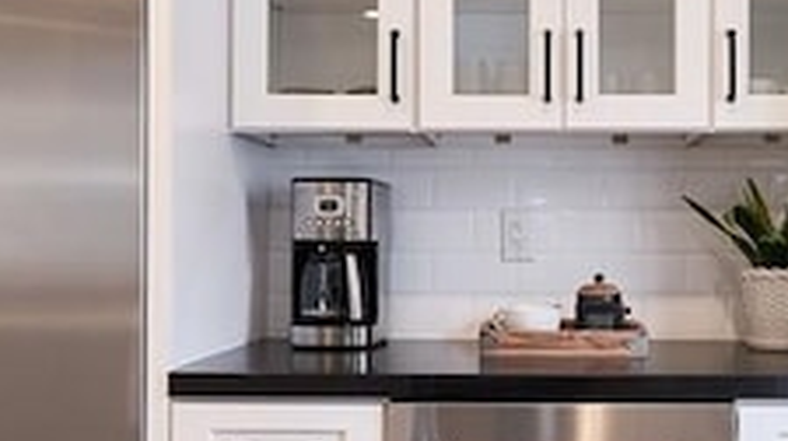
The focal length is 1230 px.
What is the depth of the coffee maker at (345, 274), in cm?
273.4
